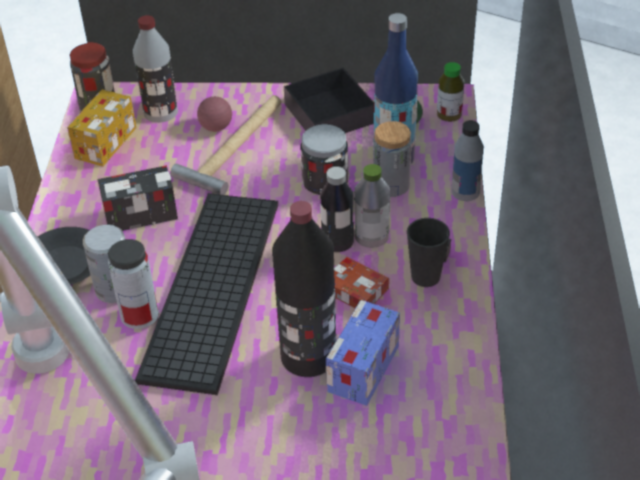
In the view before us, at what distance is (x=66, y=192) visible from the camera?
2.02 meters

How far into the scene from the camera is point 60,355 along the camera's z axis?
171.2cm

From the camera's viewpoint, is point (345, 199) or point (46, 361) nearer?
point (46, 361)

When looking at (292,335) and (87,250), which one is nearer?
(292,335)

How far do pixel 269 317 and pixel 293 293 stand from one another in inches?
8.95

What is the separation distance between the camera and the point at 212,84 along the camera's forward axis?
2.25 metres

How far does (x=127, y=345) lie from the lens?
1.75m

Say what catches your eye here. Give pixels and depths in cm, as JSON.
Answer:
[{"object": "tray", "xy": [330, 102], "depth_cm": 218.8}, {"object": "cup", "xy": [427, 250], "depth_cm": 175.2}]

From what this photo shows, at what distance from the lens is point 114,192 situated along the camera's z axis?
190.0 centimetres

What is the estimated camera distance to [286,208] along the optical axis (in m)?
1.97

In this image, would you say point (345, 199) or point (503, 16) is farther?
point (503, 16)

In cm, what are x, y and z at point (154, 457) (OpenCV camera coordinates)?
(-22.4, 29.4, 149.8)

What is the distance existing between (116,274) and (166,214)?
0.908 ft

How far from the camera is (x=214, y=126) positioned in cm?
209.9

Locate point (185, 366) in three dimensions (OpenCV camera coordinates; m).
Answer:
(-0.206, 0.194, 1.695)

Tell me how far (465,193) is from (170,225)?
524 millimetres

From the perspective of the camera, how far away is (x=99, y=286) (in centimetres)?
179.0

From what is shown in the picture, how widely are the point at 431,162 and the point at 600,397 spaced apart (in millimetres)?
796
